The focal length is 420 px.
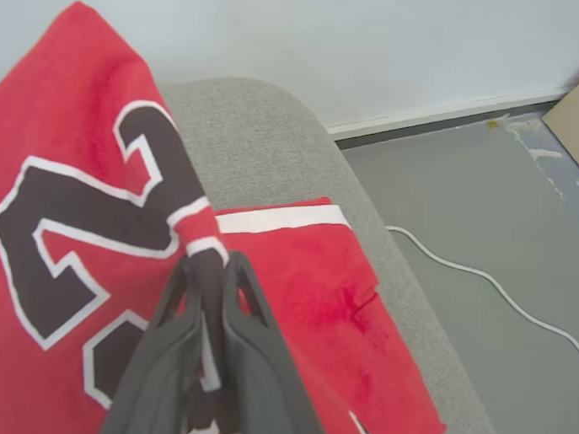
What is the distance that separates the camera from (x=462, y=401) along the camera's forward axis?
297mm

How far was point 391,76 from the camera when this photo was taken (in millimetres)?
708

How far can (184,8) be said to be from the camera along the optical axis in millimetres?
449

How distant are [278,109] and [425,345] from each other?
245mm

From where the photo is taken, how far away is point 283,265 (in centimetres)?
26.7

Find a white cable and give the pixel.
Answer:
(532, 318)

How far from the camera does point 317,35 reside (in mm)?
567

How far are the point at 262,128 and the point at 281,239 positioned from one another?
142 mm

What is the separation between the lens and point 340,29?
0.577 meters

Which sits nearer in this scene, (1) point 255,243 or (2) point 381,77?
(1) point 255,243

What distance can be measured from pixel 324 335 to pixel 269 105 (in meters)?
0.238

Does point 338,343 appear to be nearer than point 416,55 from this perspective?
Yes

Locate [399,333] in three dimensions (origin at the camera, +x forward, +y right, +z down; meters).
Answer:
(0.282, 0.071, 0.077)

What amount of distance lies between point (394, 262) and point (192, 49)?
0.342m

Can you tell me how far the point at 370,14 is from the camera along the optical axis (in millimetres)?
578

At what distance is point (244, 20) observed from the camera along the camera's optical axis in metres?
0.496

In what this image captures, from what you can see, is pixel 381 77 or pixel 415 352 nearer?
pixel 415 352

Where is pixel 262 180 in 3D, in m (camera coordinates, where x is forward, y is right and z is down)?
(0.345, -0.023, -0.030)

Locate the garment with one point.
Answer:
[67, 195]
